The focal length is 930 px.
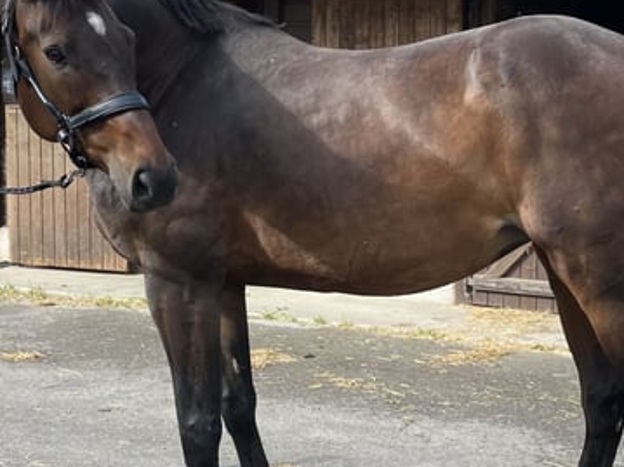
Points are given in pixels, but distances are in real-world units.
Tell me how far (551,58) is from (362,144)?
0.61 metres

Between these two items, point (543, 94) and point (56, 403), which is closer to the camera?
point (543, 94)

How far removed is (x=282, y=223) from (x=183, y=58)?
1.96 feet

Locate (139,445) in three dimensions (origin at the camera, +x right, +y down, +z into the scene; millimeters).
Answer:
(-757, 938, 4174)

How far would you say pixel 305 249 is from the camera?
2.80 meters

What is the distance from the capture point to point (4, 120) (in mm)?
9411

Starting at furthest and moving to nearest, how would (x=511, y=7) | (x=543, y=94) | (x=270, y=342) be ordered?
(x=511, y=7) → (x=270, y=342) → (x=543, y=94)

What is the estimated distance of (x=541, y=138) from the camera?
262 cm

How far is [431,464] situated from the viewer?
3886 mm

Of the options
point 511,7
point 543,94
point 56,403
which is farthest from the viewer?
point 511,7

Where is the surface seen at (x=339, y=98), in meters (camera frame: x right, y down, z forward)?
(0.09, -0.41, 2.81)

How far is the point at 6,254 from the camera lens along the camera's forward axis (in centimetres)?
959

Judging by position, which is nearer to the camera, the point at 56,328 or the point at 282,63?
the point at 282,63

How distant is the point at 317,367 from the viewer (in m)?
5.58

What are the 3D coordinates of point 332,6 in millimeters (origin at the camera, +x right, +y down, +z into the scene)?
(175, -1862, 7572)

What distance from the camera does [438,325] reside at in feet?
22.1

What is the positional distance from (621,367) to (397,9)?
16.9ft

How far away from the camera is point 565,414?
4597mm

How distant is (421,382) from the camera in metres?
5.20

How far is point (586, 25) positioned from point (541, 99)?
41 cm

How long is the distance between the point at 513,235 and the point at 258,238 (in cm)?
78

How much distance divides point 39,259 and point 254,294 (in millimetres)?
2530

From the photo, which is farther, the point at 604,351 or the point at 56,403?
the point at 56,403
